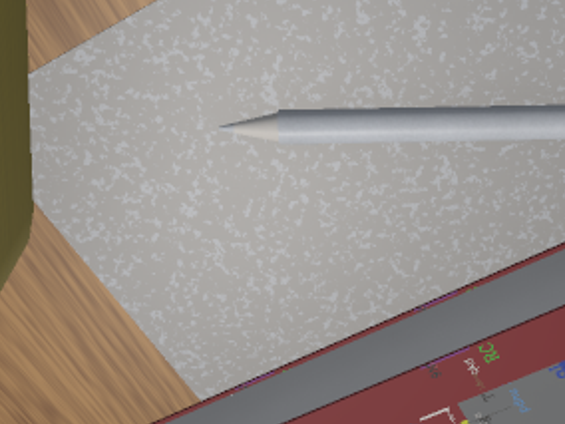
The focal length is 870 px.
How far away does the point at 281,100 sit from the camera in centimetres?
21.4

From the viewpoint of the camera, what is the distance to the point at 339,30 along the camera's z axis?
0.20m

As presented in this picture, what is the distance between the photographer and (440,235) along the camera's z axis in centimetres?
22.9

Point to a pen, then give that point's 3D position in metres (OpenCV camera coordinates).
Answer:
(480, 124), at (0.047, -0.020, 0.205)

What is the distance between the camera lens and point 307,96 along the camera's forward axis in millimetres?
213
